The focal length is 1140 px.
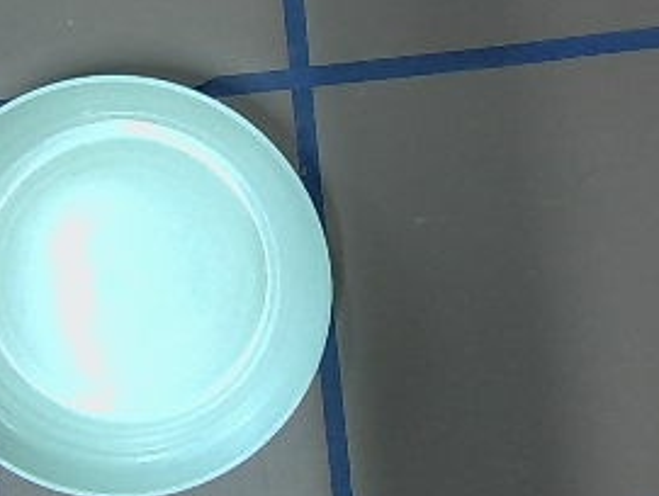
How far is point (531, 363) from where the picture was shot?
1.840ft

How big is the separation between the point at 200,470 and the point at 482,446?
0.137 meters

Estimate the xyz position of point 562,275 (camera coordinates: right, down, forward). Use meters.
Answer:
(0.110, 0.012, 0.553)

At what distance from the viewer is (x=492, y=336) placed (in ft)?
1.828

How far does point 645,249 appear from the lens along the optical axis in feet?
1.815

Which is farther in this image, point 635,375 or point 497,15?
point 635,375

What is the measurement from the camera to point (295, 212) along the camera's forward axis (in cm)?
52.0

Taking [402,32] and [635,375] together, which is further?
[635,375]

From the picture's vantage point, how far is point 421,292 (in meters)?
0.551

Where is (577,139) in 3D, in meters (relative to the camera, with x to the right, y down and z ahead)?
(0.116, -0.051, 0.541)

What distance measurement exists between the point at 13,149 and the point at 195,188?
86 mm

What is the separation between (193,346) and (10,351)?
86 mm

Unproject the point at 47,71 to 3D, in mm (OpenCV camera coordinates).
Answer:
(-132, -82, 520)

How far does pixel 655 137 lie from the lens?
21.37 inches

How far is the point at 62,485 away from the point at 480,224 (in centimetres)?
22.9

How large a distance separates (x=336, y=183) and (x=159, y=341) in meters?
0.112

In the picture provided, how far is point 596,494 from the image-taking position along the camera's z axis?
576mm

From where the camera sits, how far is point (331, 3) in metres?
0.522

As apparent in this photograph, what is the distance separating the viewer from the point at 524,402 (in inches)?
22.22

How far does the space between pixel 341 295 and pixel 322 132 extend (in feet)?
0.257
